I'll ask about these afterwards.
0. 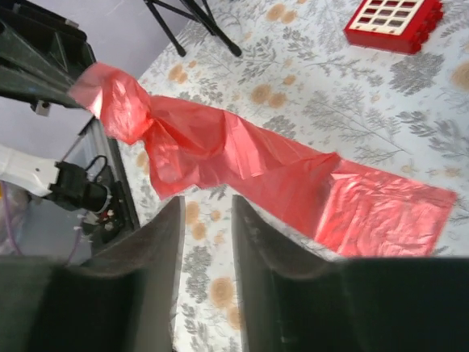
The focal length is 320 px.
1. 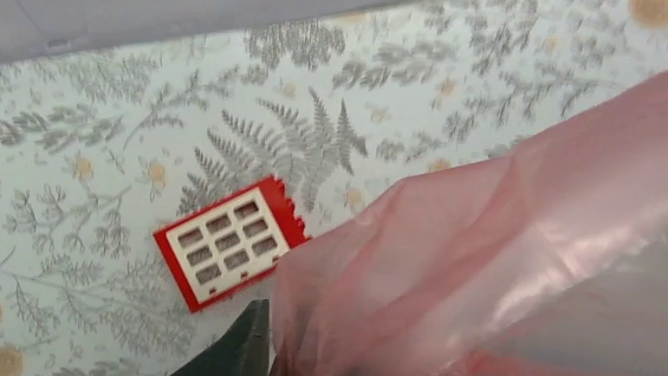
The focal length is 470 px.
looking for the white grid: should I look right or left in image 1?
Left
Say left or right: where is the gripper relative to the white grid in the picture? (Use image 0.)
Left
